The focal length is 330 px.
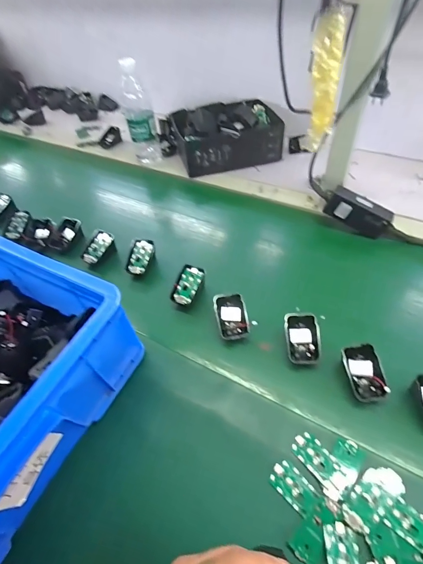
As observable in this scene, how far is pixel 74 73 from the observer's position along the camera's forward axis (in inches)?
52.14

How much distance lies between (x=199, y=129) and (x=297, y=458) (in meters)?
0.724

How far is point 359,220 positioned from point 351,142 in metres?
0.136

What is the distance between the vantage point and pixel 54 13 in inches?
47.48

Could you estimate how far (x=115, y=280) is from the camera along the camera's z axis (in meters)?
0.607

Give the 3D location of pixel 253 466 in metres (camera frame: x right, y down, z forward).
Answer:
(0.050, 0.221, 0.394)

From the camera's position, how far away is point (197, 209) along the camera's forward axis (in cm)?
83.4

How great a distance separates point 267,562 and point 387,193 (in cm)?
69.3

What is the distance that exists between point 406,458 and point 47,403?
0.428 m

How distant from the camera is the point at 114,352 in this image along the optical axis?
426mm

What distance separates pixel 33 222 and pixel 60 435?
0.473 meters

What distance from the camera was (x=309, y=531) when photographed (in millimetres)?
340

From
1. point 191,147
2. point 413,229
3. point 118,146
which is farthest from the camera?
point 118,146

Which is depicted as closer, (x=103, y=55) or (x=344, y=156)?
(x=344, y=156)

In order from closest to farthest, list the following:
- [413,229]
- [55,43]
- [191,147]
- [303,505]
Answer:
[303,505] → [413,229] → [191,147] → [55,43]

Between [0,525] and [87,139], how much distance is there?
3.167ft

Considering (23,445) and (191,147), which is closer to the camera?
(23,445)

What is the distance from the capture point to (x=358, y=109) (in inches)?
20.79

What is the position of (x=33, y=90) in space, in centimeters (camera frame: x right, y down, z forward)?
(-69.6, -74.6, 128.3)

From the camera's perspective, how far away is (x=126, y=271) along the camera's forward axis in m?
0.594

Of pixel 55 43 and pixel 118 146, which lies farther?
pixel 55 43

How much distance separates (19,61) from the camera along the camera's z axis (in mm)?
1208

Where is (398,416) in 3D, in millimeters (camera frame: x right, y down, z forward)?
(242, 174, 426)
